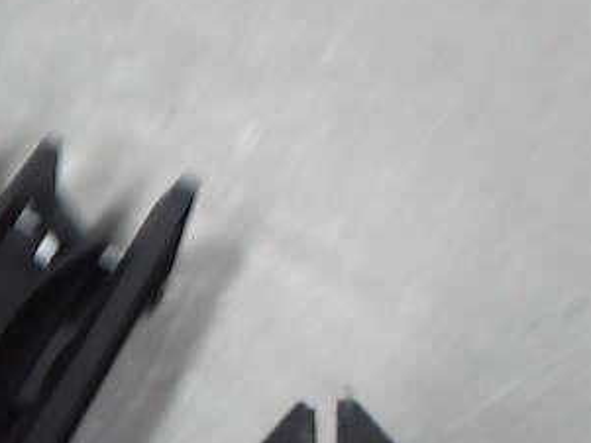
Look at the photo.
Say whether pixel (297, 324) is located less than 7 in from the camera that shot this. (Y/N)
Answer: N
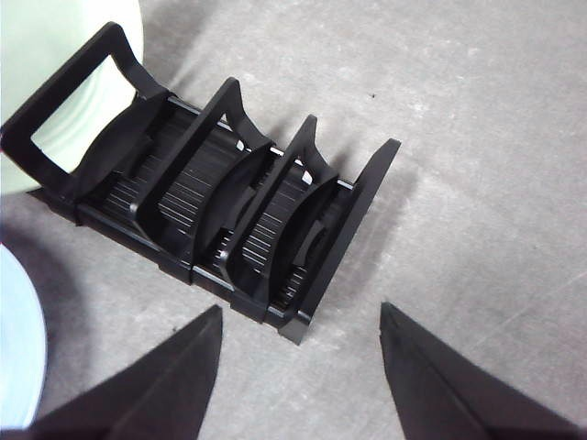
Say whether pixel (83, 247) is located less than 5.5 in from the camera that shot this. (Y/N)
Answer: N
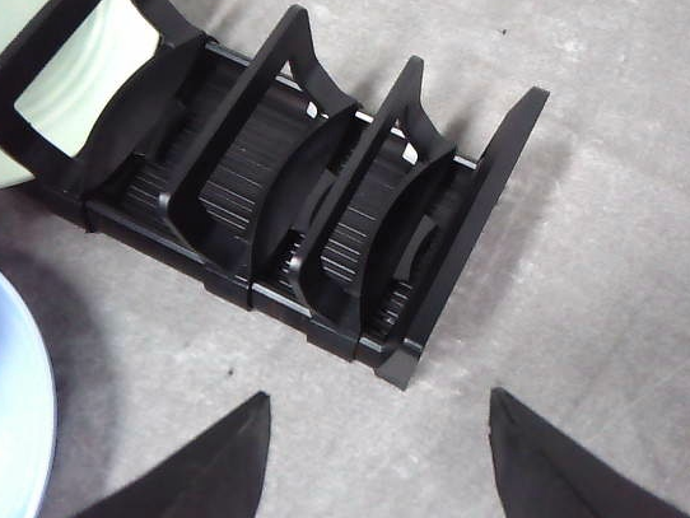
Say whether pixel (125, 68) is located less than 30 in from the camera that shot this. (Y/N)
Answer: Y
